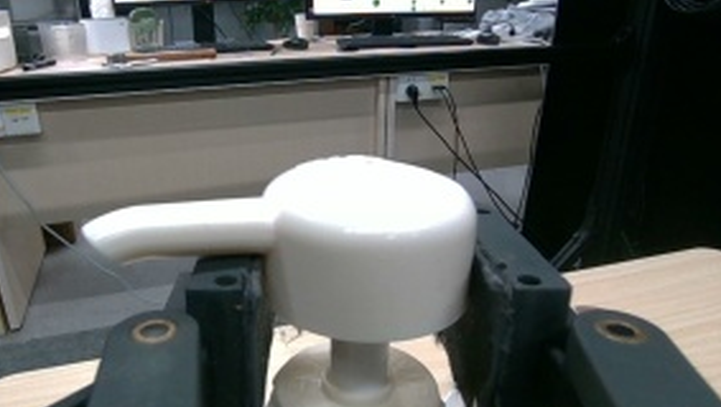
Input: Is the surface at (80, 349) nearer the camera than the surface at (52, 8) is?
Output: Yes
Input: between the surface at (271, 158) and the surface at (57, 125) which is further from camera
Output: surface at (271, 158)
Input: Work out how far the surface at (31, 306) is from the camera's viewpoint. Answer in metres. Leave out the unit.
Output: 1.7
Input: In three-dimensional space, how far apart are the surface at (57, 125) and the surface at (329, 207), in metres? Leave out the unit.
Output: 1.6
